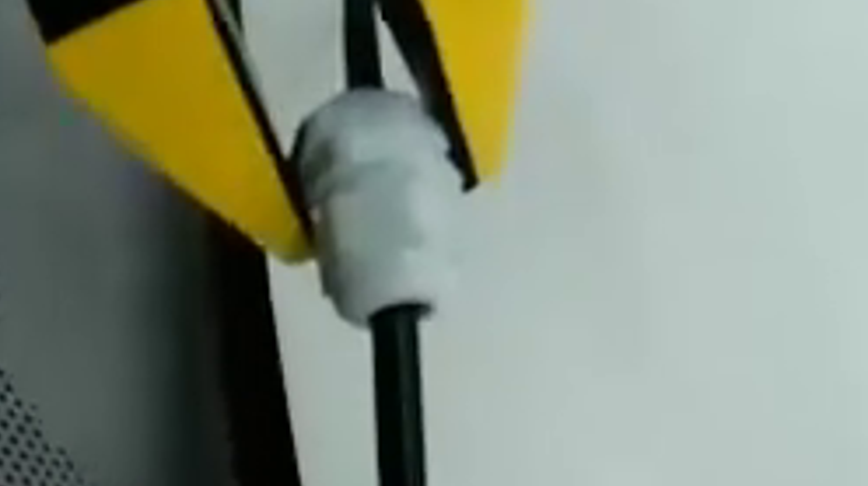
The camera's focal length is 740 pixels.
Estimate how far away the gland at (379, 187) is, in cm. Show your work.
Real size ≈ 3.3 cm
Edges: (358, 88), (406, 307)
Size in the image = √((406 − 358)² + (307 − 88)²) = 224 px
Distance from the camera = focal length × real size / size in the image = 740 × 3.3 / 224 = 10.9 cm
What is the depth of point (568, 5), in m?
0.288
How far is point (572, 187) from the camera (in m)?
0.247
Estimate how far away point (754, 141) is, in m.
0.270
